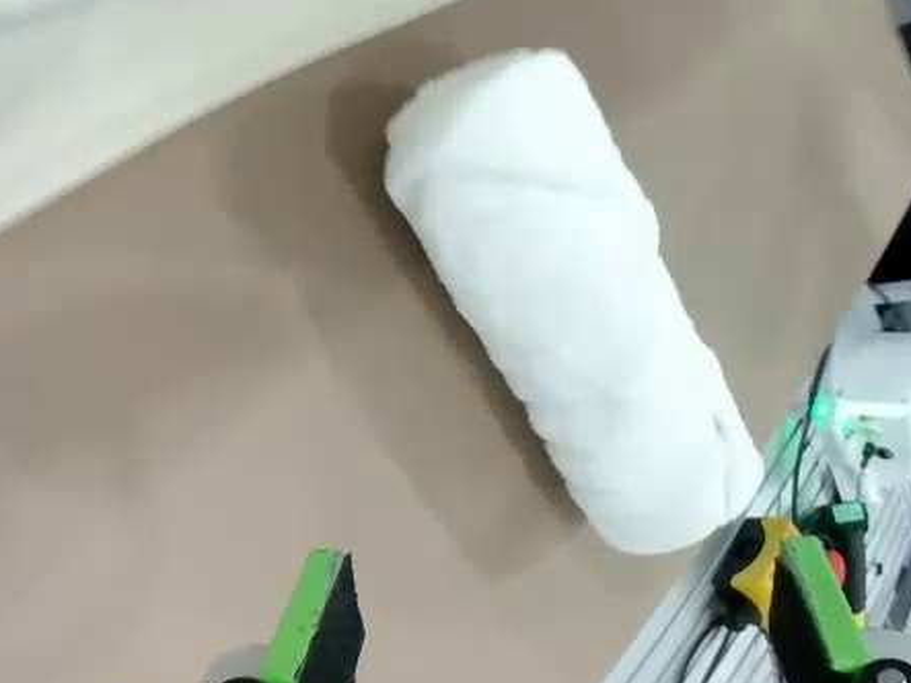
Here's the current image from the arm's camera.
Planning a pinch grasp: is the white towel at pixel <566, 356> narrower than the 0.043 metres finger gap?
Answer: no
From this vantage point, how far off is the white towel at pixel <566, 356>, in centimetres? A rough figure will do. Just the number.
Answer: 27
